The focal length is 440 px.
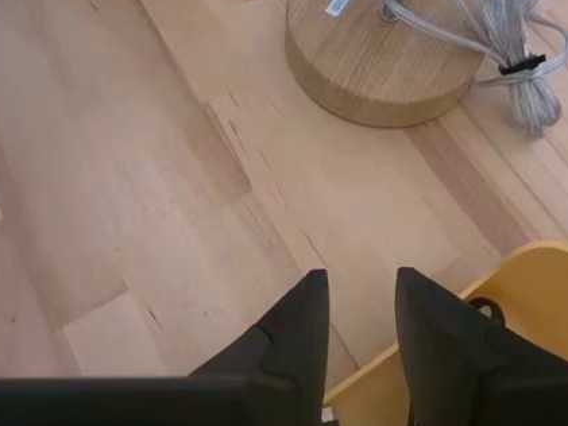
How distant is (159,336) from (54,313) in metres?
0.062

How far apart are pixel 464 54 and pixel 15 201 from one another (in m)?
0.301

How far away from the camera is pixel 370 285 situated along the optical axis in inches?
10.42

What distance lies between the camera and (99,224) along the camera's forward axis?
0.916 feet

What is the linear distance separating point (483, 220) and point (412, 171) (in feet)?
0.187

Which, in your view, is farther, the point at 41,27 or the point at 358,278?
the point at 41,27

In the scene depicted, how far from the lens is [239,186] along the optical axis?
0.286m

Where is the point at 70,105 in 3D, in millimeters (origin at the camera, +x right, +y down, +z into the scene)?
(-142, -72, 307)

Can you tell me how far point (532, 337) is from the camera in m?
0.244

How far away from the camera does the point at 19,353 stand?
256mm

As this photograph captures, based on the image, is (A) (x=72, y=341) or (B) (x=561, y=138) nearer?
(A) (x=72, y=341)

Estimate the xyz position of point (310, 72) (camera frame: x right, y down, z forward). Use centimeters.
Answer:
(1.8, -9.2, 28.5)

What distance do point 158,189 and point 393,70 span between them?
168 mm

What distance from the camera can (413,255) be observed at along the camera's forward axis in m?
0.270

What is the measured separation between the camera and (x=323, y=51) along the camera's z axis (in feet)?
0.920

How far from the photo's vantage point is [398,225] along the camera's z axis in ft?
0.907

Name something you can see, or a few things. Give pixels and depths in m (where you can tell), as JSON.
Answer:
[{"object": "yellow bin", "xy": [559, 324], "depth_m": 0.221}, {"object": "bundled clear cord", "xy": [505, 34]}]

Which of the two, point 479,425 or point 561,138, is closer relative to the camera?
point 479,425
